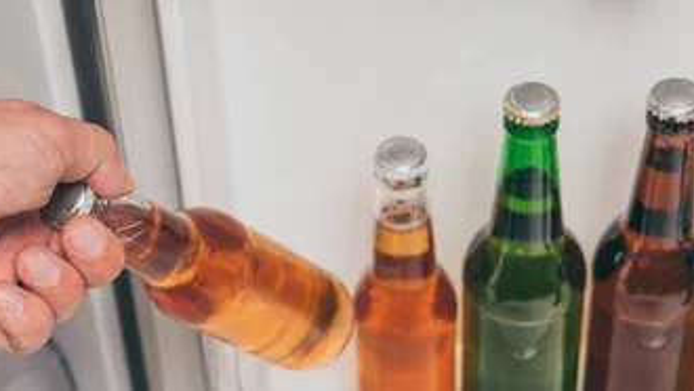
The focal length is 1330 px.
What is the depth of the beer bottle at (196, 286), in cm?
80.1
